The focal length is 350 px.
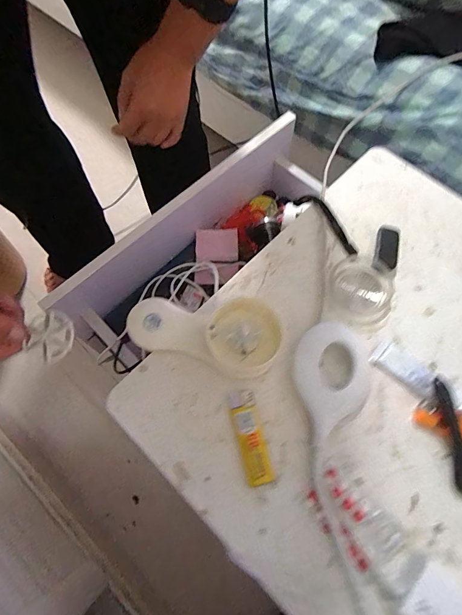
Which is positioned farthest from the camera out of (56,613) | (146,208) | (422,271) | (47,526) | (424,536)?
(146,208)

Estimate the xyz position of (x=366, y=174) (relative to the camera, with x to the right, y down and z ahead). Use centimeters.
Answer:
(17.5, -17.1, 44.6)

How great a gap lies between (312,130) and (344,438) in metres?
0.525

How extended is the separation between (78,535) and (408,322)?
0.635m

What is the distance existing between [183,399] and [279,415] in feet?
0.307

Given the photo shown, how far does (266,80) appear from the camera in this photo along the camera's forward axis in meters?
0.626

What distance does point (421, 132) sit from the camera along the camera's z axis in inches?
19.79

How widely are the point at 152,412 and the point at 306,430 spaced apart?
146mm

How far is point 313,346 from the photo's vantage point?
33.3 centimetres

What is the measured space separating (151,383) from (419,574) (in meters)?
0.270

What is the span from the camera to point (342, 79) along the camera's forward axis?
0.550 m

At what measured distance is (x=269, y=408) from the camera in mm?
335

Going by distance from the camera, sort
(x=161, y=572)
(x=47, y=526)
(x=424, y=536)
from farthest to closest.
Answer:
(x=161, y=572) > (x=47, y=526) > (x=424, y=536)

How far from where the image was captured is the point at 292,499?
0.307 metres

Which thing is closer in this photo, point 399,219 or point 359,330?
point 359,330

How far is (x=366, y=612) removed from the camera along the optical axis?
27.0 cm

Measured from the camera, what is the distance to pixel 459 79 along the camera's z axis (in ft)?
1.651

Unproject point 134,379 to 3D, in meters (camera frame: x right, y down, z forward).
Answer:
(-0.096, 0.072, 0.342)

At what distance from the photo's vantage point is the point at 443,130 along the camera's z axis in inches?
19.21

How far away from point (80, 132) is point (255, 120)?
0.493 metres

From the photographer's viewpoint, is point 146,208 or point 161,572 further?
point 146,208

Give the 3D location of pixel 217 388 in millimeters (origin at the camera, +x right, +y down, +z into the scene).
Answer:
(-13, 80, 340)

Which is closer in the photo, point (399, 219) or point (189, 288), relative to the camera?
point (399, 219)
